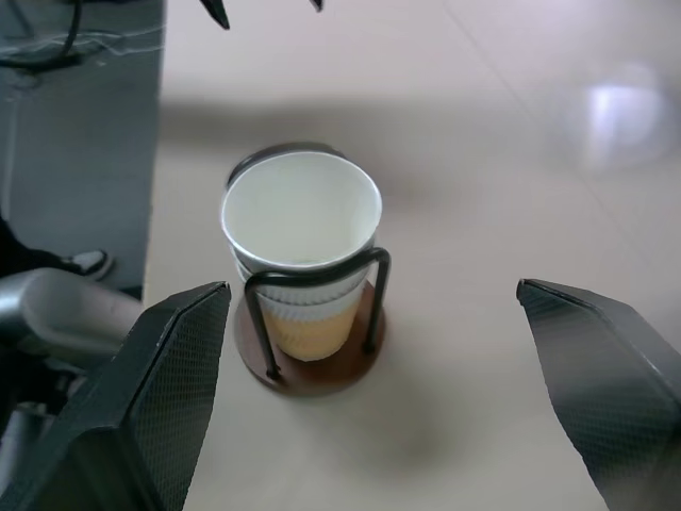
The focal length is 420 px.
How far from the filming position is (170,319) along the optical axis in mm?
74

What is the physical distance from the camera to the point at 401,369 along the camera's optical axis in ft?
0.923

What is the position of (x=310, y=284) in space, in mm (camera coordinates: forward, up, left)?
(181, -12, 12)

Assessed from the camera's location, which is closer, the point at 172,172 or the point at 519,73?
the point at 172,172

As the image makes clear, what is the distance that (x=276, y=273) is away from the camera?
0.592ft

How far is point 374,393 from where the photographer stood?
27.2cm

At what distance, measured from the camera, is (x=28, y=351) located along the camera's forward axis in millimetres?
403

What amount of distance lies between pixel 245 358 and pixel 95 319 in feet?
0.858

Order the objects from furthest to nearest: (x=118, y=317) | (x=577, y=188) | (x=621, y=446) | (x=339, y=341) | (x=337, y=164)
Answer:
(x=118, y=317) → (x=577, y=188) → (x=339, y=341) → (x=337, y=164) → (x=621, y=446)

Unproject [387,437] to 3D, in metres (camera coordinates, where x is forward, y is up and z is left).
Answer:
(0.257, -0.111, -0.031)

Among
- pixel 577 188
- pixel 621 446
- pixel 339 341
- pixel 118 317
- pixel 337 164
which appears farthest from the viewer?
pixel 118 317

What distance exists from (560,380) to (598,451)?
1.5 cm

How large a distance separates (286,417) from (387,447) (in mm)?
64

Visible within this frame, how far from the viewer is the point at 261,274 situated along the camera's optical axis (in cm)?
18.3

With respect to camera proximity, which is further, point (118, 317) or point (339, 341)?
point (118, 317)

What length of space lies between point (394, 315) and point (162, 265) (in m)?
0.185

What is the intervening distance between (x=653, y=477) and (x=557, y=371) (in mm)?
26

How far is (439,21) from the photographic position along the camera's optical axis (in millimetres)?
568

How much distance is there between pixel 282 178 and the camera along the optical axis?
0.685 ft

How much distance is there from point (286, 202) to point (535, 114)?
35.5 cm

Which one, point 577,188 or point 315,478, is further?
point 577,188

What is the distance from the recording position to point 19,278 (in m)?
0.417

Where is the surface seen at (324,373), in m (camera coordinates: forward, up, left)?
(0.273, -0.076, 0.009)
